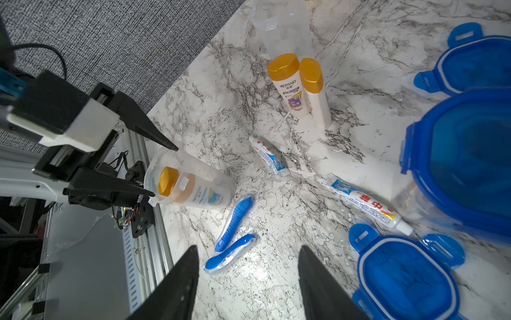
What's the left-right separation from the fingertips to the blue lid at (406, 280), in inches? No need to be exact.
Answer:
7 inches right
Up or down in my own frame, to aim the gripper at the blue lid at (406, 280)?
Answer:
down
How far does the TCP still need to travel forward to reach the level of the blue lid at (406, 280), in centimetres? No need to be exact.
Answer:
6 centimetres
